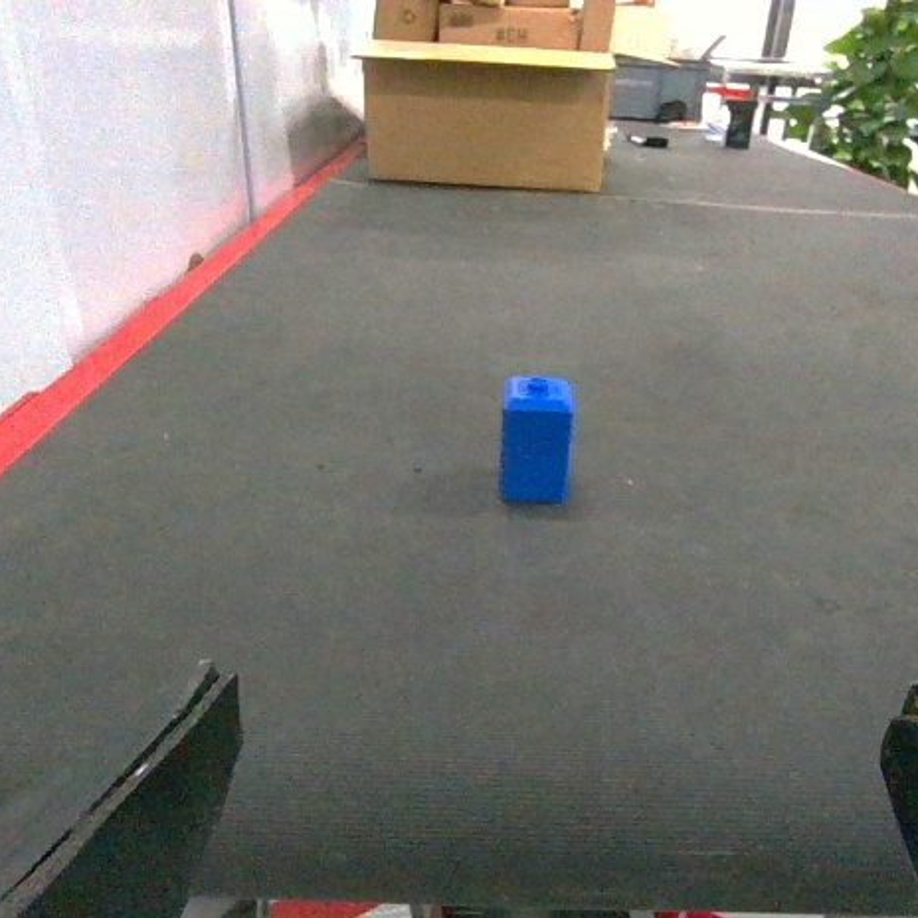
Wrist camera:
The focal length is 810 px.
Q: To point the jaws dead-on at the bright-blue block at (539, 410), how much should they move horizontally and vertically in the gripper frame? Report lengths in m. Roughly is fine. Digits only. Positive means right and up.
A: [0.02, -0.15]
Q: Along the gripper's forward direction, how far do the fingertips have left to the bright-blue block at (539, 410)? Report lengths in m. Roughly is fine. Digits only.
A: 0.40
